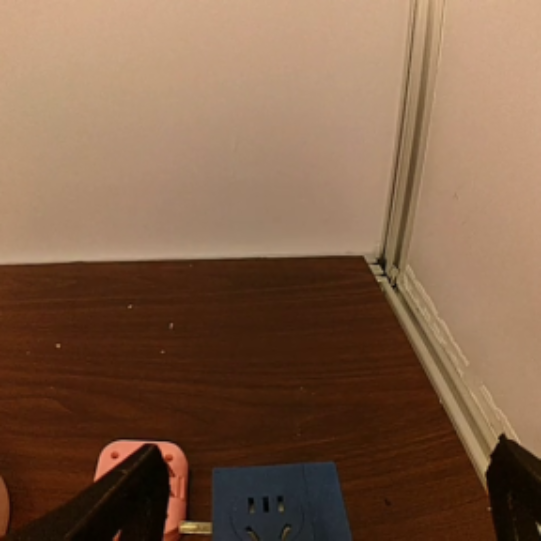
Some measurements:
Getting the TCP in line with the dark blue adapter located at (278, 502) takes 0.021m left and 0.066m down.
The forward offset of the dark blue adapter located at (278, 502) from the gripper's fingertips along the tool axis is 0.030m.
